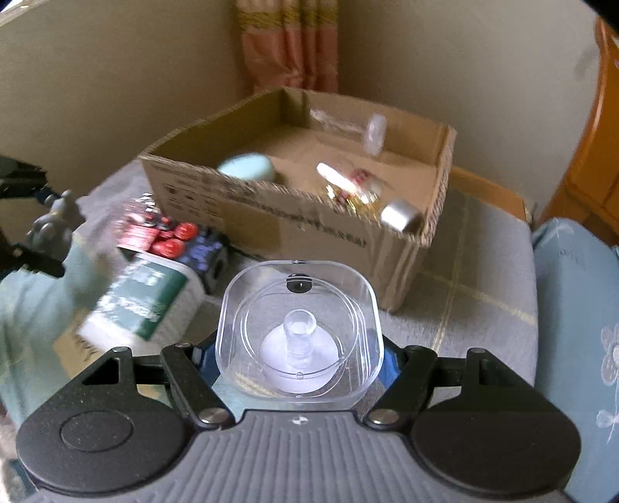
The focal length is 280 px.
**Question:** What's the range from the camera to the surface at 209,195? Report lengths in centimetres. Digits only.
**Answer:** 21.2

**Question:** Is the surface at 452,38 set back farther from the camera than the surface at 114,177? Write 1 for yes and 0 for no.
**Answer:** 1

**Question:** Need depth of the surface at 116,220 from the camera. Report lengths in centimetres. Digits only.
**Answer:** 27.9

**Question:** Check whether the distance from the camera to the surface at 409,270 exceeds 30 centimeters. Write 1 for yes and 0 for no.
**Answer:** 0

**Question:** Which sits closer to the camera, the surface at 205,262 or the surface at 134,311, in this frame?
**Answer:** surface at 134,311

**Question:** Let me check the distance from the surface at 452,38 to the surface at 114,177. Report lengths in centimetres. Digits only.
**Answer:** 84.9

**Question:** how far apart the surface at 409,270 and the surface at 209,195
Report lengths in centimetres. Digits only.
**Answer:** 15.5

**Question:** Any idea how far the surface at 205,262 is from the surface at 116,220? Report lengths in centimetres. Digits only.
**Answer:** 16.4

